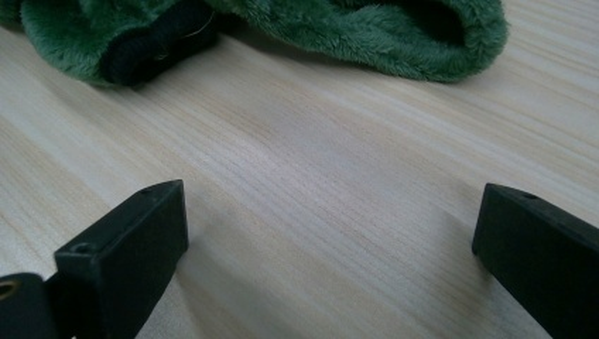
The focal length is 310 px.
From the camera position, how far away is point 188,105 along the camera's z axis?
5.00 inches

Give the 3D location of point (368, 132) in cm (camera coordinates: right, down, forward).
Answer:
(2.7, -1.5, 12.0)

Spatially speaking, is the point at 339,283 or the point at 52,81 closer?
the point at 339,283

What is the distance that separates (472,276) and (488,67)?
0.271ft

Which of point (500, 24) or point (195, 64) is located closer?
point (500, 24)

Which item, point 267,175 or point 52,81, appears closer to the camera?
point 267,175

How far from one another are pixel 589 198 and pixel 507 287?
0.208 feet

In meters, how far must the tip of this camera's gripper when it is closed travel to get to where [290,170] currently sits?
0.01

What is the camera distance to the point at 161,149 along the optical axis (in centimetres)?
11.8

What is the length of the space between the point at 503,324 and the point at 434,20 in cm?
11.5

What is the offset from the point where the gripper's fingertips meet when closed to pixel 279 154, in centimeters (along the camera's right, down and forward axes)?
(-1.6, -1.4, 0.4)

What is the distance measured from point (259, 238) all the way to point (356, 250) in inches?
1.27

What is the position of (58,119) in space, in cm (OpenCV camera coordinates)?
(-9.8, -2.1, 12.5)

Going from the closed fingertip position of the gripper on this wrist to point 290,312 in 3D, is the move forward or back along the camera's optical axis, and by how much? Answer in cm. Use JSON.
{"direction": "back", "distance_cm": 2.0}

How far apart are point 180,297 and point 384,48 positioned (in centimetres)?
12.0

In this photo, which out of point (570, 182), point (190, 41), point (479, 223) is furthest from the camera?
point (190, 41)

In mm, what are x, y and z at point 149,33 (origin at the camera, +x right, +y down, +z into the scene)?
(-58, -54, 119)

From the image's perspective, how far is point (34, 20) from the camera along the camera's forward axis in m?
0.12

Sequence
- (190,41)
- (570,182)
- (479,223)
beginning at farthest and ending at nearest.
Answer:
(190,41) > (570,182) > (479,223)

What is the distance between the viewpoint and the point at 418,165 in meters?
0.11

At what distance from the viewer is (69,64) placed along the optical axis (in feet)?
0.39

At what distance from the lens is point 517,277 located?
0.234 feet

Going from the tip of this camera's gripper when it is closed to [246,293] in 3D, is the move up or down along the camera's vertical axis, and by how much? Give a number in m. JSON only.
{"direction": "down", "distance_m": 0.030}

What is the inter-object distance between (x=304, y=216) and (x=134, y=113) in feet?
0.27

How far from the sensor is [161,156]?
4.59 inches

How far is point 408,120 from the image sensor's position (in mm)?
122

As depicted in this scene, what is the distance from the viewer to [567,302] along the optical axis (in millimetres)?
60
